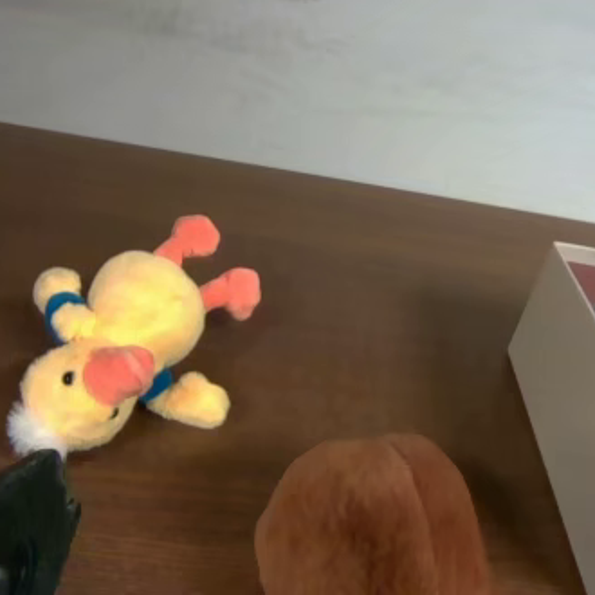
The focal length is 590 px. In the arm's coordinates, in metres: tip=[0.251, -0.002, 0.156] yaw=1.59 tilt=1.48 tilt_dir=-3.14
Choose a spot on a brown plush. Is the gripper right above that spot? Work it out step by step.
Brown plush: at (368, 529)
Spot straight below the gripper: below the picture
Gap right in the picture ≈ 0.021 m
Gap up in the picture ≈ 0.054 m
Picture right, in the arm's axes = (cos(yaw), sin(yaw)) = (cos(1.59), sin(1.59)) = (-0.019, 1.000)
Picture up, in the arm's axes = (-sin(yaw), cos(yaw)) = (-1.000, -0.019)
Move = gap right × picture right + gap up × picture up = 0.021 × (-0.019, 1.000) + 0.054 × (-1.000, -0.019) = (-0.054, 0.020) m
New position = tip + move = (0.251, -0.002) + (-0.054, 0.020) = (0.197, 0.018) m
Length of the move = √((-0.054)² + 0.020²) = 0.058 m
Lined up (within 0.02 m)? 0.058 ≥ 0.02, so no
